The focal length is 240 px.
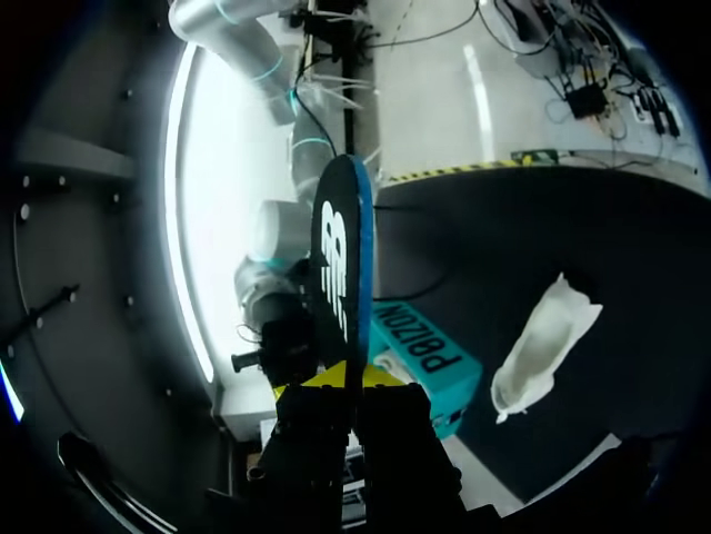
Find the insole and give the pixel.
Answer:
(340, 257)

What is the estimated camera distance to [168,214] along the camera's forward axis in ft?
6.599

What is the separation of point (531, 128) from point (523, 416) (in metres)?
1.214

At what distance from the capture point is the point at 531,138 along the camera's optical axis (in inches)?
30.36

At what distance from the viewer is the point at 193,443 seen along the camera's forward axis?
1.996 metres

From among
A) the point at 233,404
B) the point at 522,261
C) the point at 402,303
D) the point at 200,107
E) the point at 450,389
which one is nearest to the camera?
the point at 522,261

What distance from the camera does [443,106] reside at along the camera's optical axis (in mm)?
1290

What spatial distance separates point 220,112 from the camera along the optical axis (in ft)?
7.040

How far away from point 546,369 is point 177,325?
11.311 ft

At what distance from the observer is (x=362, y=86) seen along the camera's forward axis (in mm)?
2152

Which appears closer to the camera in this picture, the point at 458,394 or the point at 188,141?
the point at 458,394

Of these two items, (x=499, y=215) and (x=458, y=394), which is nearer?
(x=499, y=215)

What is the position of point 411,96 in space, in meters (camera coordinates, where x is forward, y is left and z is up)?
(1.573, -0.476, 1.545)

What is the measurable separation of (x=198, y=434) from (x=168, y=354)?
51.04 inches

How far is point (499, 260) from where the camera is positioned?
0.394 m

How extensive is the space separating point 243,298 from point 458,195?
0.476 metres

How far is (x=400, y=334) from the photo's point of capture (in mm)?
599

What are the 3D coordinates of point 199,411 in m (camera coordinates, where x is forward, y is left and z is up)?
(2.689, 2.561, -2.232)
